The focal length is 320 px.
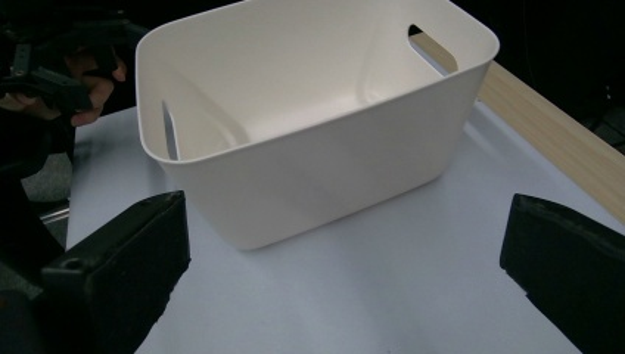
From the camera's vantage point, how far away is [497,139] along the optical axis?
0.363 metres

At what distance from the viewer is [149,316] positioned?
0.071m

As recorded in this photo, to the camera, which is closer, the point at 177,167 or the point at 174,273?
the point at 174,273

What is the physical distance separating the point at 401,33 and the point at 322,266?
25.5cm

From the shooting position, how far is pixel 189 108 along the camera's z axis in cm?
33.2

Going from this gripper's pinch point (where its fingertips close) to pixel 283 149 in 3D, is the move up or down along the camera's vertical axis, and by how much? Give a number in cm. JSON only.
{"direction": "up", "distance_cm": 2.3}

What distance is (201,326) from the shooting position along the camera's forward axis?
27.2cm

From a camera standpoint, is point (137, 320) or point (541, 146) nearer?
point (137, 320)

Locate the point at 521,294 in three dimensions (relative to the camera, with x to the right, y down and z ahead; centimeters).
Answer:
(17.3, 9.7, 26.2)

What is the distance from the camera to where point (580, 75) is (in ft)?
3.713

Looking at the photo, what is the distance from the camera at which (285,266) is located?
29.7 centimetres

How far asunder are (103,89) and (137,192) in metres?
0.119

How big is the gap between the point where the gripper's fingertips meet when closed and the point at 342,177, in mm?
140

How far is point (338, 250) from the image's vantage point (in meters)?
0.301

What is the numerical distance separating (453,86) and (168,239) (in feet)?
0.671

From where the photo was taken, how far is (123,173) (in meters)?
0.383

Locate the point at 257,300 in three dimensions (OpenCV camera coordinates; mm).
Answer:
(-48, 108, 281)

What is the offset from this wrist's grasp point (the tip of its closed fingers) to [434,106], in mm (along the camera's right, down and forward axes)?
(78, -56, 114)

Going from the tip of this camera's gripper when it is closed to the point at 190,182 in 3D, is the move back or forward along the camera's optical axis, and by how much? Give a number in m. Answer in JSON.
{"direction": "forward", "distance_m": 0.085}

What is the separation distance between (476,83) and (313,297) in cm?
21.3

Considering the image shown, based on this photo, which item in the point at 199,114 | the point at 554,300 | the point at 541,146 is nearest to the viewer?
the point at 554,300

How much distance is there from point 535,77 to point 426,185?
1212 mm

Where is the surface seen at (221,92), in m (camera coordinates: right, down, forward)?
(-0.100, -0.094, 0.354)

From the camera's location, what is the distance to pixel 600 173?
351mm

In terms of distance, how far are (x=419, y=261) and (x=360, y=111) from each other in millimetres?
161

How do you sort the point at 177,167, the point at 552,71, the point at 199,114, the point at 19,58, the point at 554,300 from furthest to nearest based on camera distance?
the point at 552,71 → the point at 199,114 → the point at 19,58 → the point at 177,167 → the point at 554,300

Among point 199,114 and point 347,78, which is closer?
point 199,114
